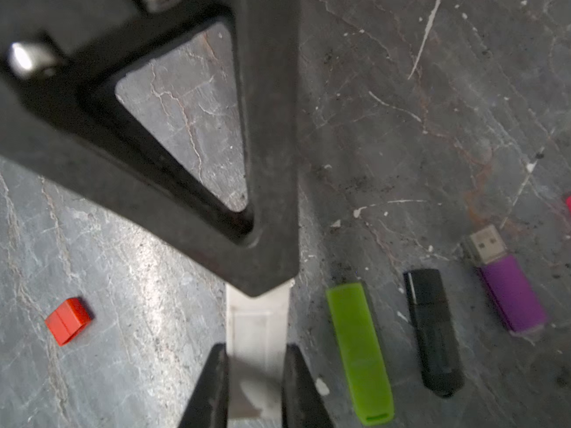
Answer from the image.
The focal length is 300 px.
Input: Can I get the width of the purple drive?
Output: 1.8 cm
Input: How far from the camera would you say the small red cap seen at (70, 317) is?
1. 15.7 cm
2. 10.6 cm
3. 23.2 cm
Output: 1
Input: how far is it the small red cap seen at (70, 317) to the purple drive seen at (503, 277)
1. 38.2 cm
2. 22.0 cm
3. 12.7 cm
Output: 2
